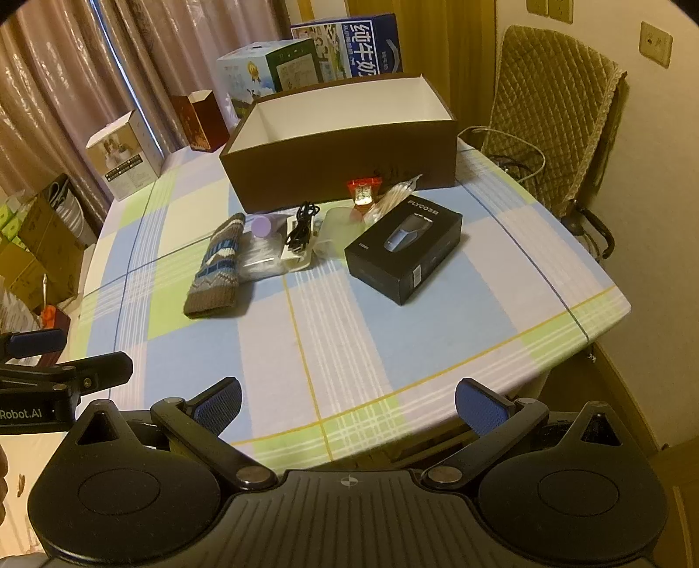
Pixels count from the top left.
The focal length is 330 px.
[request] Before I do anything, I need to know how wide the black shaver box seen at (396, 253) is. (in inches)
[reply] 3.4
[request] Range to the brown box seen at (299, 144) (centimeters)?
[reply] 40.3
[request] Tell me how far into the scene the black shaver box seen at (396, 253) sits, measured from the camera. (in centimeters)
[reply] 34.4
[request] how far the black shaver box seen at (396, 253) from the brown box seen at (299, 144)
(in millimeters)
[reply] 208
